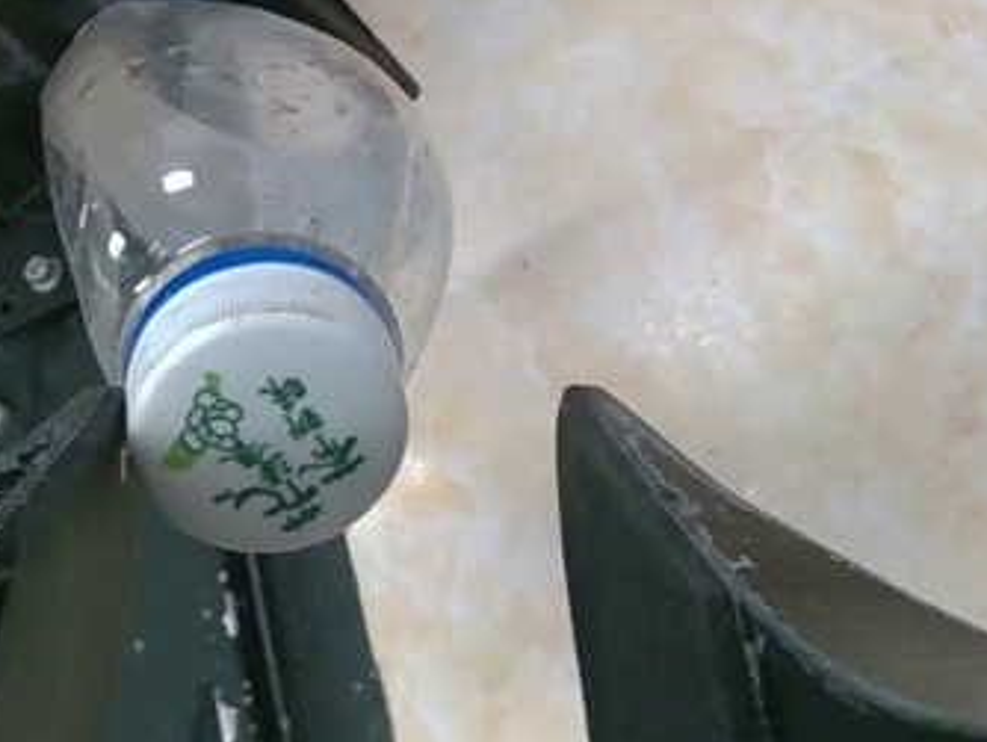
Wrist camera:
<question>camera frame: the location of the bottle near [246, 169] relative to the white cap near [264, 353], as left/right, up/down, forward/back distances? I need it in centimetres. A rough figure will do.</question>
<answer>left: 1 cm, then up: 2 cm, then forward: 4 cm</answer>
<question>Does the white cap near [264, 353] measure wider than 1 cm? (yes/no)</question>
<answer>yes</answer>
